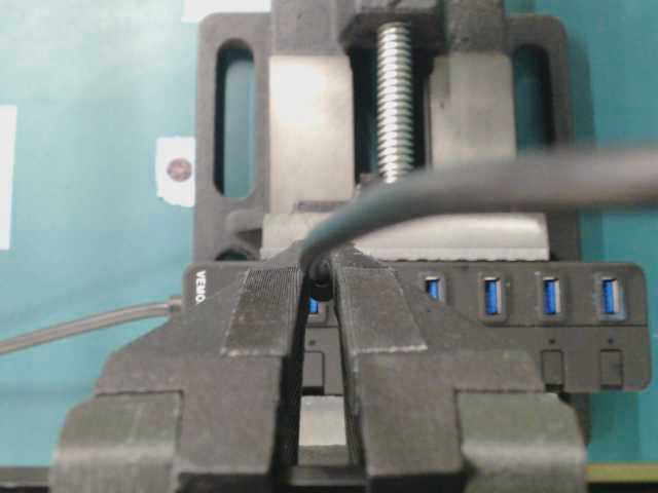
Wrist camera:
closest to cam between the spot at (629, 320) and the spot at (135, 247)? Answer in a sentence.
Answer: The spot at (629, 320) is nearer the lens.
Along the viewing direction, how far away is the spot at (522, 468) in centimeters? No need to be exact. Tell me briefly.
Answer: Maybe 8 cm.
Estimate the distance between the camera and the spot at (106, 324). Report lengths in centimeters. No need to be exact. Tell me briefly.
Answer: Estimated at 23 cm.
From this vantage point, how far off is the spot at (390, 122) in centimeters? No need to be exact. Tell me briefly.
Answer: About 25 cm.
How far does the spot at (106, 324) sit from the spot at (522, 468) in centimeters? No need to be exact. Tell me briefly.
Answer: 19 cm
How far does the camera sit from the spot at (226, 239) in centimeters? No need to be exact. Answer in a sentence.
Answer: The spot at (226, 239) sits about 28 cm away.
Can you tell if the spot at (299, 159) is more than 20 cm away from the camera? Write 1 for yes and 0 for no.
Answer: 1
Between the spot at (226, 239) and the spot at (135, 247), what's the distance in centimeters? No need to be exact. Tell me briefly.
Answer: Approximately 4 cm.
